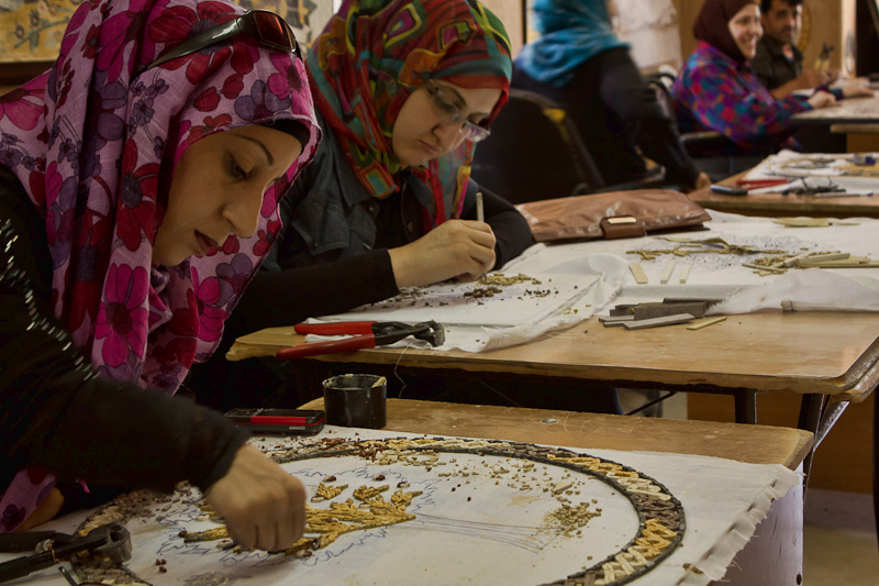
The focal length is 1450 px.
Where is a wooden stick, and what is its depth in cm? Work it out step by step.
Location: (657, 321)
Edge pixels: (623, 325), (692, 317)
Apparent size = sqrt((692 - 623)**2 + (325 - 317)**2) = 69 px
Real size ~ 8.9 cm
Depth = focal length * real size / apparent size = 1450 * 8.9 / 69 = 187.0 cm
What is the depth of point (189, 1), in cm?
148.0
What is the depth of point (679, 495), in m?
1.354
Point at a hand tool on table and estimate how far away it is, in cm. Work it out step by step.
Location: (360, 335)
Edge pixels: (275, 355), (442, 329)
Apparent size = sqrt((442 - 275)**2 + (355 - 329)**2) = 169 px
Real size ~ 20.9 cm
Depth = focal length * real size / apparent size = 1450 * 20.9 / 169 = 179.3 cm
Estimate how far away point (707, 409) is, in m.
2.884
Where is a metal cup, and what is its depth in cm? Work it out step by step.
Location: (356, 400)
Edge pixels: (323, 396), (387, 405)
Apparent size = sqrt((387 - 323)**2 + (405 - 396)**2) = 65 px
Real size ~ 7.1 cm
Depth = focal length * real size / apparent size = 1450 * 7.1 / 65 = 158.4 cm
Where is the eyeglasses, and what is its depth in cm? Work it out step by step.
Location: (235, 28)
Edge pixels: (134, 76), (288, 25)
Apparent size = sqrt((288 - 134)**2 + (76 - 25)**2) = 162 px
Real size ~ 16.6 cm
Depth = focal length * real size / apparent size = 1450 * 16.6 / 162 = 148.6 cm
